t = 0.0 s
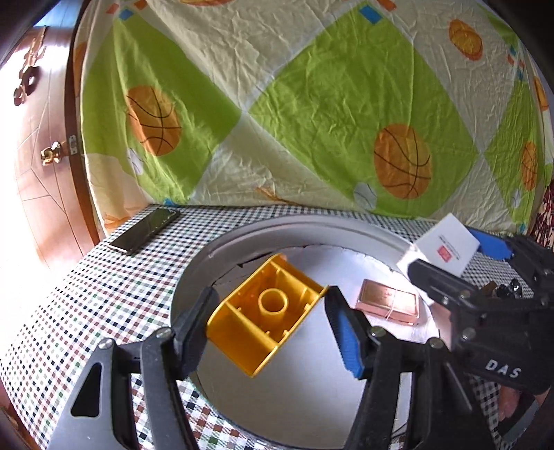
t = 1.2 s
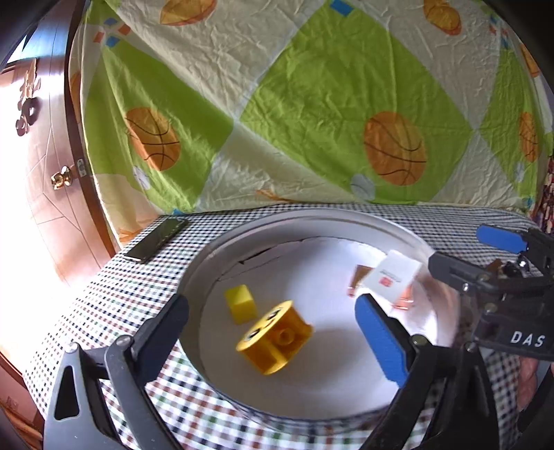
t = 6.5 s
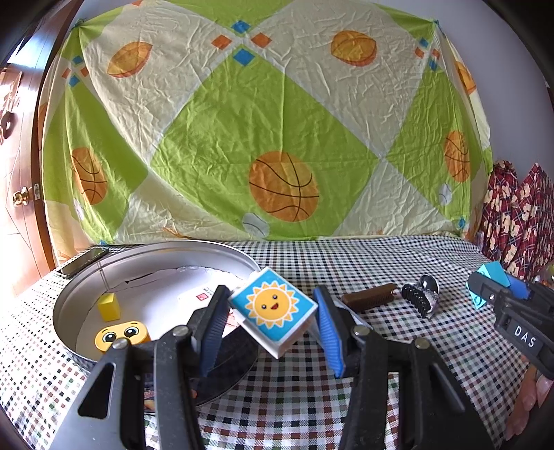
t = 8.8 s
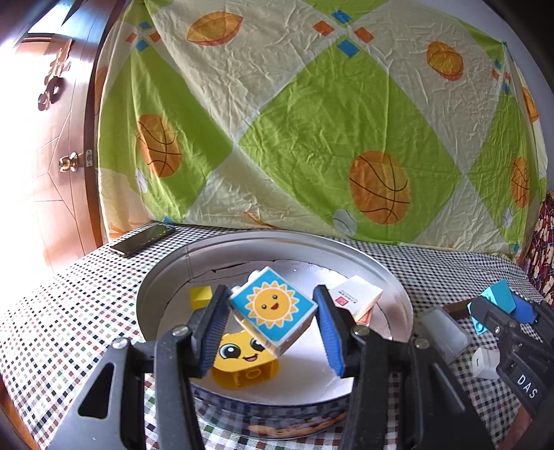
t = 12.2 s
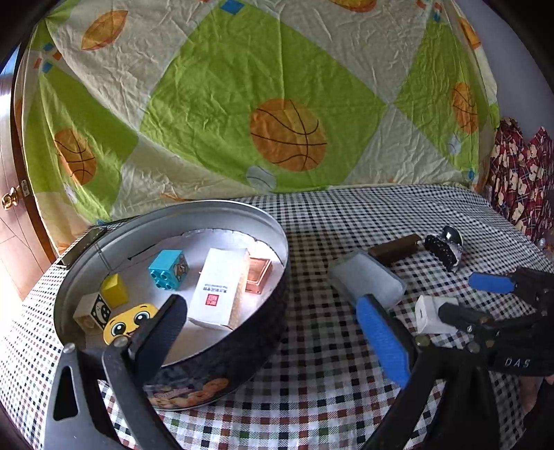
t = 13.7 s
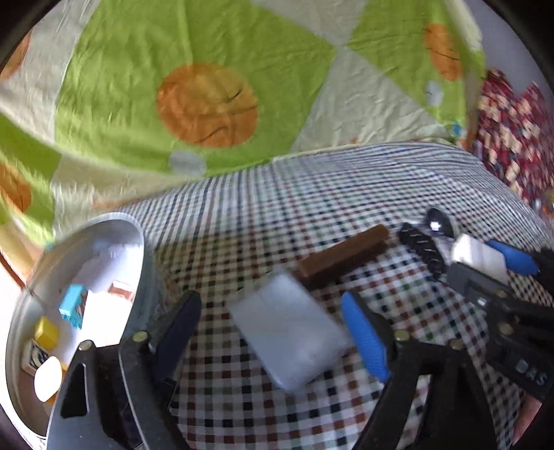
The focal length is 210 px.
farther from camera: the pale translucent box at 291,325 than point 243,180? No.
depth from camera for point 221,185 336 millimeters.
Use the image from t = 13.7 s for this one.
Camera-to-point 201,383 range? 119 millimeters.
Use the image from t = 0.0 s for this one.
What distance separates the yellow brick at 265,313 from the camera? 87 millimeters.
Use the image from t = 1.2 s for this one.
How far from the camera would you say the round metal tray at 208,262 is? 246 millimeters.
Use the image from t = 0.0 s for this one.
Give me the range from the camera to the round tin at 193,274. 196 millimeters.
